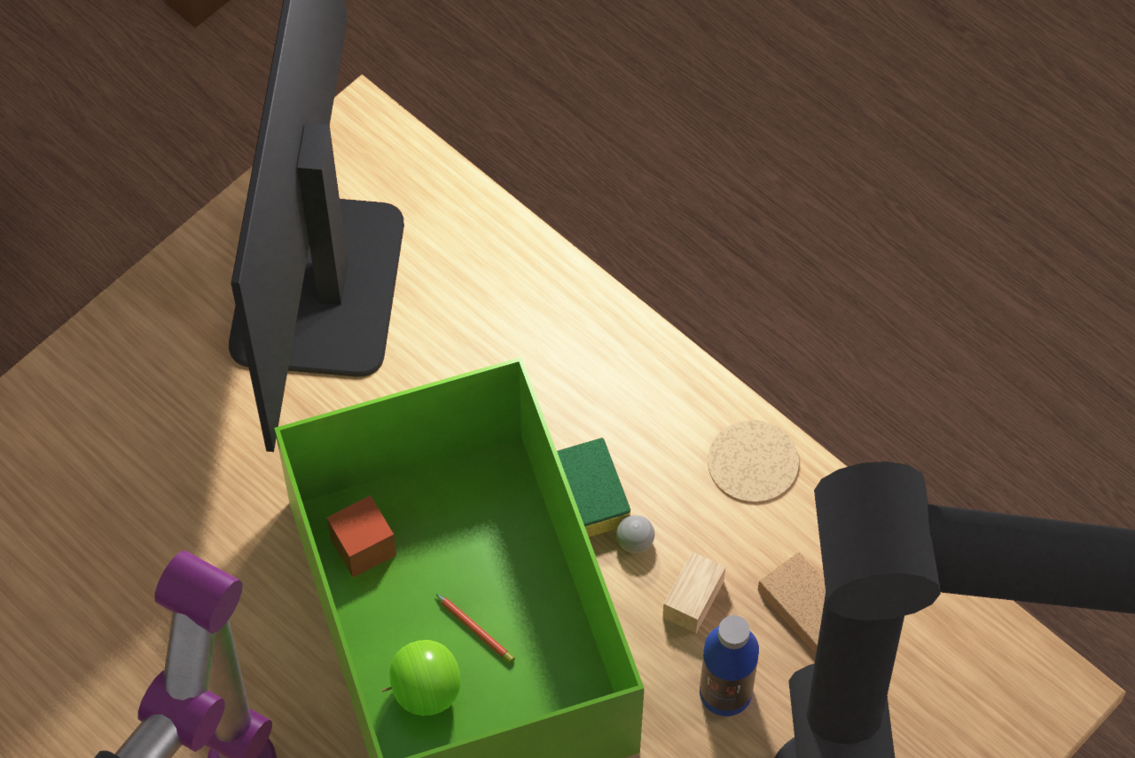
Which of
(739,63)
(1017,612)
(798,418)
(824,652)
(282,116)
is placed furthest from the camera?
(739,63)

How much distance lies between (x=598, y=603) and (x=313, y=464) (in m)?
0.34

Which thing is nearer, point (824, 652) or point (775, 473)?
point (824, 652)

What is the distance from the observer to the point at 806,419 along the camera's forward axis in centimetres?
372.3

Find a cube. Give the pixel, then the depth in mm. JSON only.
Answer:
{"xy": [361, 536], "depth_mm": 2801}

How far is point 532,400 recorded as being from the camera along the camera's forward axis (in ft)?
9.04

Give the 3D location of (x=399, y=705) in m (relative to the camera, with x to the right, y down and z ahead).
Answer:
(-0.170, 0.330, 2.767)

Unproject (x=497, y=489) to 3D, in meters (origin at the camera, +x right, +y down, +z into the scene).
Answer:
(-0.074, 0.117, 2.884)

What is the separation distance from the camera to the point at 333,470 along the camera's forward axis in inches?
111.85

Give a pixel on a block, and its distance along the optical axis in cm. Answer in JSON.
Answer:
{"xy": [693, 592], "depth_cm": 279.2}

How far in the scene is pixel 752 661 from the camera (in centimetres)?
267.0

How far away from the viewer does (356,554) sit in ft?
9.17

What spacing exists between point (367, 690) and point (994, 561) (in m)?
0.81

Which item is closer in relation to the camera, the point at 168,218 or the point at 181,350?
the point at 181,350

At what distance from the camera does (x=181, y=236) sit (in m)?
3.04

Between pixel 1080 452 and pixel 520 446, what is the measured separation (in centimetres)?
108.7

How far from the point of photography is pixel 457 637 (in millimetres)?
2803

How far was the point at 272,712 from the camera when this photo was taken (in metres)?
2.77

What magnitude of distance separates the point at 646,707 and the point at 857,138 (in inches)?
55.10
